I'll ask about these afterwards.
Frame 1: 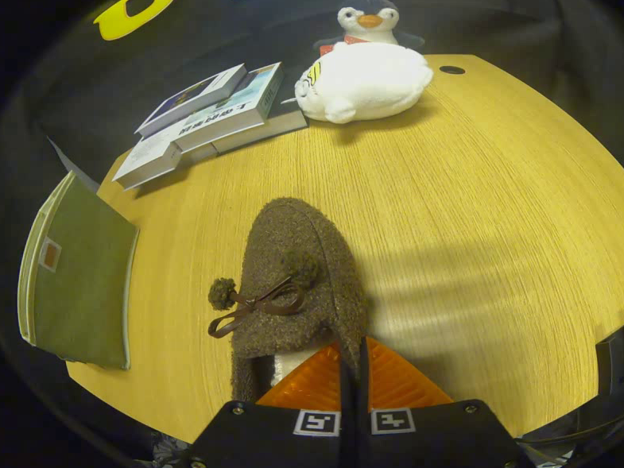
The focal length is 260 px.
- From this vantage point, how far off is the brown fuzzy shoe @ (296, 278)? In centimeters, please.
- About 15.5 centimetres from the camera.
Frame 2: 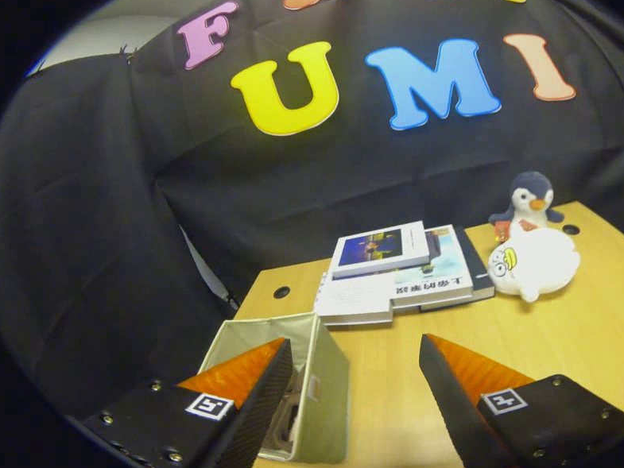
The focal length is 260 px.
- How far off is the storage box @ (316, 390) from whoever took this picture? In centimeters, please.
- 27.6 centimetres from the camera.
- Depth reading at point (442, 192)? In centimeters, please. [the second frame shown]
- Looks like 73.2 centimetres.
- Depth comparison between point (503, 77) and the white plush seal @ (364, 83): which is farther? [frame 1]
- Point (503, 77), I'd say.
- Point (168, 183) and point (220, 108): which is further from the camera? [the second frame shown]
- Point (168, 183) is the more distant one.
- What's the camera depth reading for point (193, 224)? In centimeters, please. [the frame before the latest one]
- Roughly 33.6 centimetres from the viewpoint.
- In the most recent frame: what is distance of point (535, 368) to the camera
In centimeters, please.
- I'd estimate 24.2 centimetres.
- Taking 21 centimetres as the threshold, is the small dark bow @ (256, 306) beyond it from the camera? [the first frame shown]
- No.
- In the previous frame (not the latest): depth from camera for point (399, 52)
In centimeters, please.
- About 25.7 centimetres.
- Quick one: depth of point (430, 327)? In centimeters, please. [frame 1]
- It's about 18.2 centimetres away.
